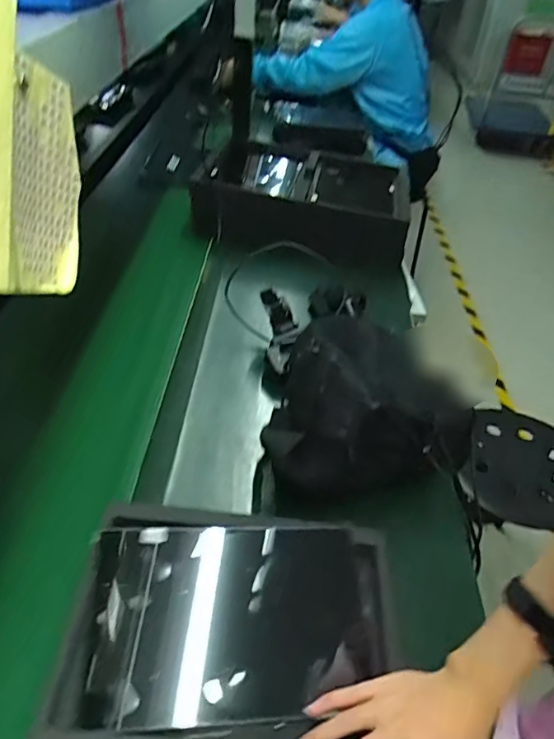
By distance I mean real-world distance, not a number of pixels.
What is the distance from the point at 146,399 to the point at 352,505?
0.56 m

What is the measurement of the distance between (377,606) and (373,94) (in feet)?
8.50

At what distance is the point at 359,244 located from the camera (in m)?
1.06

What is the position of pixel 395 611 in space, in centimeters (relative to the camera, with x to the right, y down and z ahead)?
(11.6, 23.8, 53.5)

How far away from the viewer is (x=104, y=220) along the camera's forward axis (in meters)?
1.02

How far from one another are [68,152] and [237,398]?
52.4cm

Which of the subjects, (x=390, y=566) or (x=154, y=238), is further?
(x=154, y=238)

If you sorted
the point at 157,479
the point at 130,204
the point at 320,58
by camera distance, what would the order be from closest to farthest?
the point at 157,479
the point at 130,204
the point at 320,58

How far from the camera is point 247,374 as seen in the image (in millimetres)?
868

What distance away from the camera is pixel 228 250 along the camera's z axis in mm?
1086

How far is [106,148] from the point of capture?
1.81 metres

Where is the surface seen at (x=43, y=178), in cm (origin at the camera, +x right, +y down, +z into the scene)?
(-13.9, -11.4, 32.4)

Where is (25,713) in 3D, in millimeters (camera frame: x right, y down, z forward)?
(-291, 397, 628)

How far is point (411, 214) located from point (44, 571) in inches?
54.43

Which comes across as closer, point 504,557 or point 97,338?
point 97,338

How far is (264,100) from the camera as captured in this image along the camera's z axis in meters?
2.34

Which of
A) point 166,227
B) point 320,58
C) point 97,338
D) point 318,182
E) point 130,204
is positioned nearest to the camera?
point 97,338

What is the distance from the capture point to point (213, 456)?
0.68 m

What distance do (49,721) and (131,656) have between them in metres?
0.41

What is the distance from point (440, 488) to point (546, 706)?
229 mm

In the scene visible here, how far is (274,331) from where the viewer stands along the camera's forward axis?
85.8cm

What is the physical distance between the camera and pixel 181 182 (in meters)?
1.47
